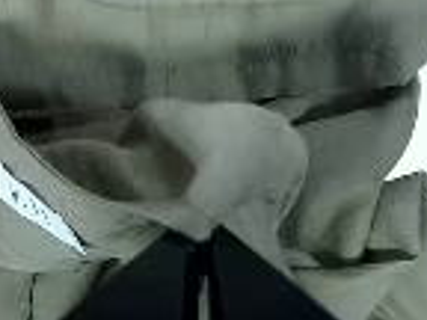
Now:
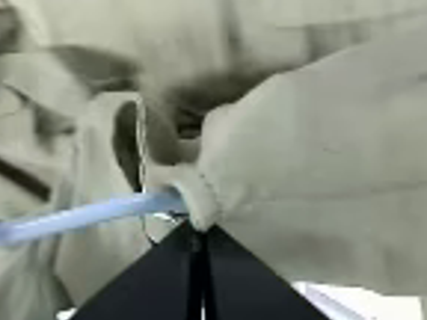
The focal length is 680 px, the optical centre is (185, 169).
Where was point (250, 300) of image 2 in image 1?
on the gripper
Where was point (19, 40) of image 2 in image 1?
out of view
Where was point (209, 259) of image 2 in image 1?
on the gripper
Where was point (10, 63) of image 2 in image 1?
out of view
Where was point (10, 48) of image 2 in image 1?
out of view
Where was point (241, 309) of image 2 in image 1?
on the gripper
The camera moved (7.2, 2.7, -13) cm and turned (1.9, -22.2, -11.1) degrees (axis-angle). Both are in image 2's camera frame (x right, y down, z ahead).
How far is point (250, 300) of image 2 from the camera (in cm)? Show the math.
Same point in image 1: it moves with the camera, so can't triangulate
Depth by eye ~ 12.1 cm
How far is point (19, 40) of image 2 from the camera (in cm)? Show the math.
Same point in image 1: out of view, so can't triangulate
Depth by eye ~ 56.0 cm
